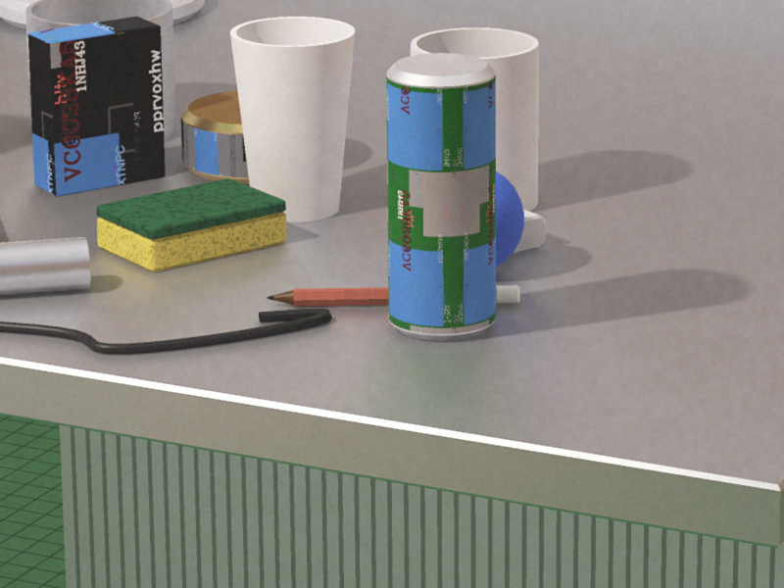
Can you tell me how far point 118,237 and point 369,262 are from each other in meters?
0.13

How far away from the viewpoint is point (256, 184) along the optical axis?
6.286 feet

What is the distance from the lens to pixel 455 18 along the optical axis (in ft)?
7.72

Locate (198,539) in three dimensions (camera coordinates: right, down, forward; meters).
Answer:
(-0.175, 0.222, 3.171)

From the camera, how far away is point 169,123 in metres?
2.07

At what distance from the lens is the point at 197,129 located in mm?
1984

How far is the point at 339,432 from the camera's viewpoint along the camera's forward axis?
1626 millimetres

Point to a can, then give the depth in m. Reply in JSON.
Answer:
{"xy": [441, 196], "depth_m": 1.694}

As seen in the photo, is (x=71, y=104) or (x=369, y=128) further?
(x=369, y=128)

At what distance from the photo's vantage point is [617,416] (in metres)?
1.62

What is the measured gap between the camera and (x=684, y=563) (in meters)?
2.95

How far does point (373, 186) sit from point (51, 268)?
25.5cm

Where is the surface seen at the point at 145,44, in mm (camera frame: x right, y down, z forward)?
(-138, -140, 1968)

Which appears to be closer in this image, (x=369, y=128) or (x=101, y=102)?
(x=101, y=102)

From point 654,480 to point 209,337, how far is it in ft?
0.87

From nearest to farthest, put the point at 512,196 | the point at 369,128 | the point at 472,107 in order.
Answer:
the point at 472,107, the point at 512,196, the point at 369,128

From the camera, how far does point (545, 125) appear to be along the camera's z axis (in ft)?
6.87

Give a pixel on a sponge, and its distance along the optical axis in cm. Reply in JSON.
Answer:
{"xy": [191, 224], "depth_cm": 183.5}

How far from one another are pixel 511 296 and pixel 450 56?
0.13 metres
